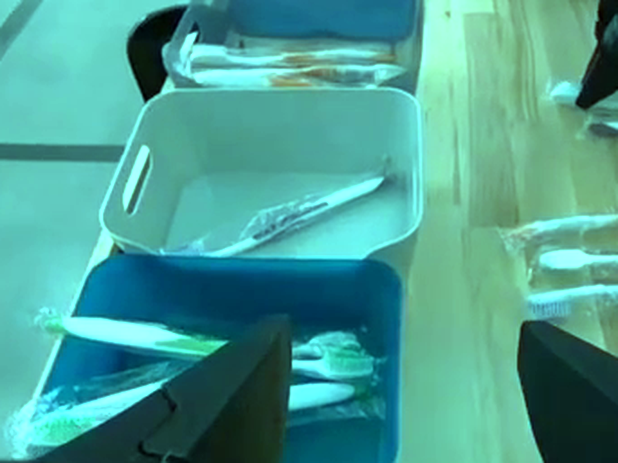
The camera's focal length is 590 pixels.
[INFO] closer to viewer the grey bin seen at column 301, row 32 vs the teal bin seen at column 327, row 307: The teal bin.
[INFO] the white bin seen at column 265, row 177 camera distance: 478 millimetres.
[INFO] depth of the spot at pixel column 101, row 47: 2252 millimetres.
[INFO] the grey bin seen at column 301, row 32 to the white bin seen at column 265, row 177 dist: 203 millimetres.
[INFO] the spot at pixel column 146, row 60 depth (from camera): 594 millimetres.
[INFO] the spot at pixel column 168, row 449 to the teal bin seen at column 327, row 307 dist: 300 millimetres.
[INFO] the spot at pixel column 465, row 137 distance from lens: 490 millimetres.
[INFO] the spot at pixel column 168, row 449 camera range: 61 millimetres.
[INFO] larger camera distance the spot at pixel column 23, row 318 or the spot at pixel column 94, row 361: The spot at pixel column 23, row 318.
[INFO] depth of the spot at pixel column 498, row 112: 505 millimetres.
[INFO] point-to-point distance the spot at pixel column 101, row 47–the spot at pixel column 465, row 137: 2065 millimetres.
